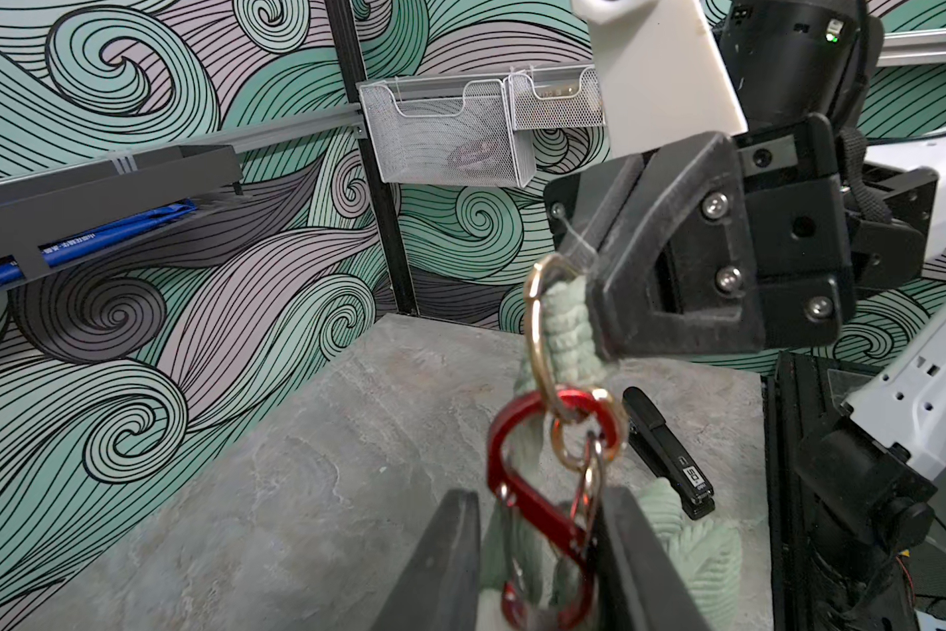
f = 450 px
<question>Tell me the sideways distance I'd have to cover to line up with the red carabiner. Give it in centimeters. Leave out the unit. Positive means left.</question>
<answer>0.4</answer>
<question>What up/down adjustment of the end effector, in its own frame, centers it on the red carabiner? Give it in centimeters. Leave out the unit. Positive means up.</question>
<answer>1.6</answer>
